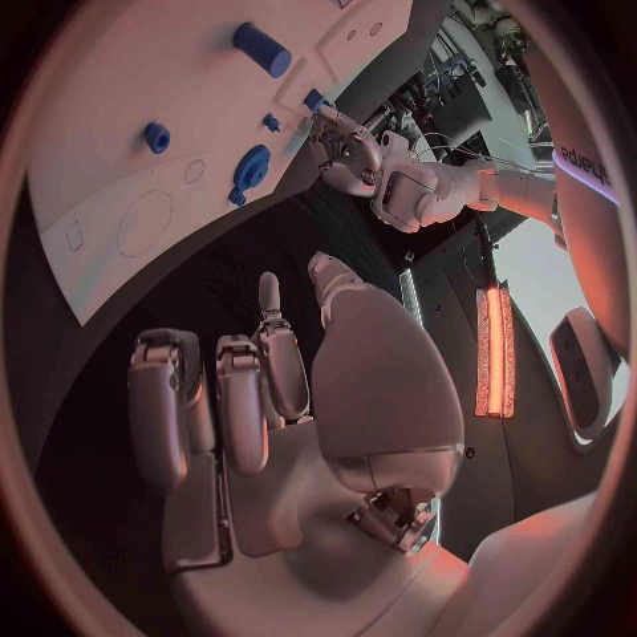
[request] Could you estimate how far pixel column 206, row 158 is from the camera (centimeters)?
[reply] That's 12.9 centimeters.
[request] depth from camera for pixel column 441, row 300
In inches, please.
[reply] Approximately 81.8 inches.
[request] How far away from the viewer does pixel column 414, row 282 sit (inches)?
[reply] It's roughly 105.0 inches from the lens.
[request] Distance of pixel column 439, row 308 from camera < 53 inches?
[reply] No.
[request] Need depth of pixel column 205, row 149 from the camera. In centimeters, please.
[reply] It's roughly 11.9 centimeters from the lens.
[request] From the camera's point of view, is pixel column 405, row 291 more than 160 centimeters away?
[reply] Yes.
